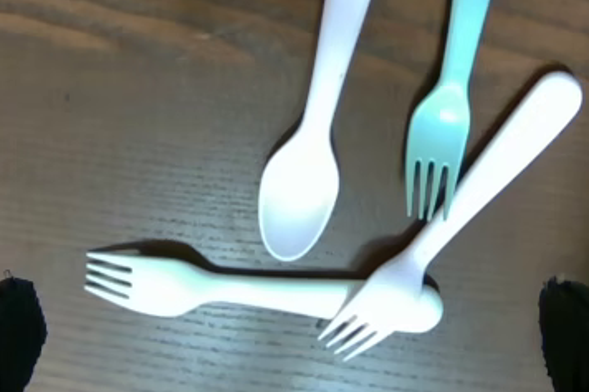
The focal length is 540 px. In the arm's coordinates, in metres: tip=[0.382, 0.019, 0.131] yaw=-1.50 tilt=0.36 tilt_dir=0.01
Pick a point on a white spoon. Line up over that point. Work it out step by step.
White spoon: at (301, 174)
Where the gripper would land: (275, 168)
Gap right in the image ≈ 0.012 m
Gap up in the image ≈ -0.003 m
Image right, in the arm's axes = (cos(yaw), sin(yaw)) = (cos(-1.50), sin(-1.50)) = (0.071, -0.997)
Image up, in the arm's axes = (-sin(yaw), cos(yaw)) = (0.997, 0.071)
Move = gap right × image right + gap up × image up = 0.012 × (0.071, -0.997) + (-0.003) × (0.997, 0.071) = (-0.002, -0.012) m
New position = tip + move = (0.382, 0.019) + (-0.002, -0.012) = (0.380, 0.007) m
Length of the move = √((-0.002)² + (-0.012)²) = 0.012 m
Lined up before moving (within 0.02 m)? 0.012 < 0.02, so yes
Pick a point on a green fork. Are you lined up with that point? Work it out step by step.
Green fork: at (437, 134)
Where the gripper would land: (275, 168)
Gap right in the image ≈ 0.069 m
Gap up in the image ≈ 0.014 m
Image right, in the arm's axes = (cos(yaw), sin(yaw)) = (cos(-1.50), sin(-1.50)) = (0.071, -0.997)
Image up, in the arm's axes = (-sin(yaw), cos(yaw)) = (0.997, 0.071)
Move = gap right × image right + gap up × image up = 0.069 × (0.071, -0.997) + 0.014 × (0.997, 0.071) = (0.019, -0.068) m
New position = tip + move = (0.382, 0.019) + (0.019, -0.068) = (0.401, -0.049) m
Length of the move = √(0.019² + (-0.068)²) = 0.071 m
Lined up (within 0.02 m)? 0.071 ≥ 0.02, so no
